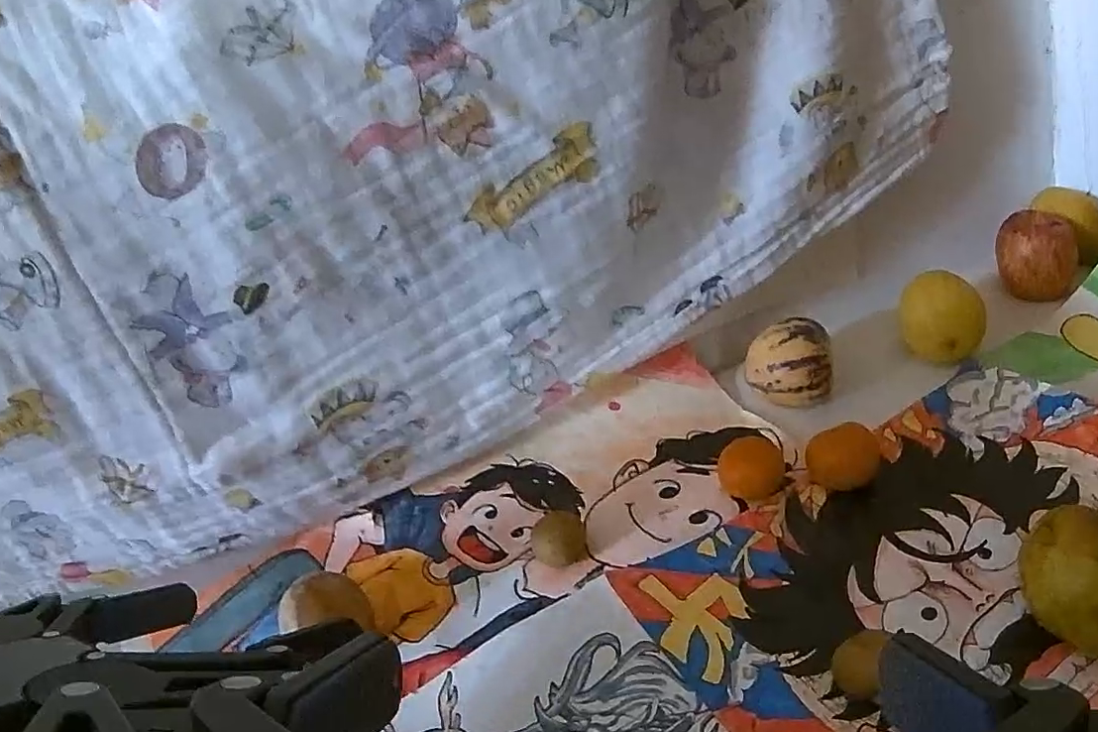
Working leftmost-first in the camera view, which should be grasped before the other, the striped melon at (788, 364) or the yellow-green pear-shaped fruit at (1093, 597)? the striped melon
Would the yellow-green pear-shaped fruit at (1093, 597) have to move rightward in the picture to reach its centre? no
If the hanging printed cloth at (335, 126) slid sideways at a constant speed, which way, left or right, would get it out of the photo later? right
